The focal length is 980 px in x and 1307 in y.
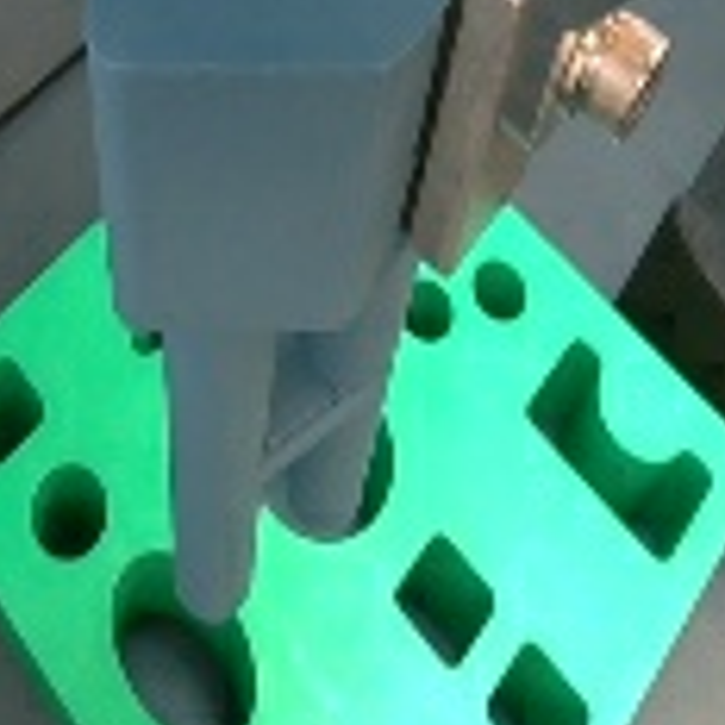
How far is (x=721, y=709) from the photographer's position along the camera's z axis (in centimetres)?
40.4

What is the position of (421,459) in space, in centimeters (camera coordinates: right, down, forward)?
(2.0, 2.5, 36.2)

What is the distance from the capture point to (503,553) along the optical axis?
0.355m

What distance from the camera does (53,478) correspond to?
1.100ft

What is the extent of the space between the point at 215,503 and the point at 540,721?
20.9 centimetres

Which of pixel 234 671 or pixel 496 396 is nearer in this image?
pixel 234 671

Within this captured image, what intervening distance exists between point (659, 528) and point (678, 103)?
0.614 feet

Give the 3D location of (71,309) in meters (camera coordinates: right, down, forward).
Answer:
(-0.109, -0.015, 0.357)

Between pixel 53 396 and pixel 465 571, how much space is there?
0.152 meters

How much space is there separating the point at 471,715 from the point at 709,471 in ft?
0.385

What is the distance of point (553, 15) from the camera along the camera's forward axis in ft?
0.379

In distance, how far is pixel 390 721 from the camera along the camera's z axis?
12.84 inches

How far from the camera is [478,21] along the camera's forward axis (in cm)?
12.1

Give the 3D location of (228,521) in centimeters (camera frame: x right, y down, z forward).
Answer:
(-2.7, 2.4, 19.9)

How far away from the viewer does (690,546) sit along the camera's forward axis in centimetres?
36.9

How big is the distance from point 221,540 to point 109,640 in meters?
0.131

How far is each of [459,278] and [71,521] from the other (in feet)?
0.543

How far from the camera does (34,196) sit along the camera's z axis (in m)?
0.429

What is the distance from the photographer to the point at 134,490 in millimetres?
336
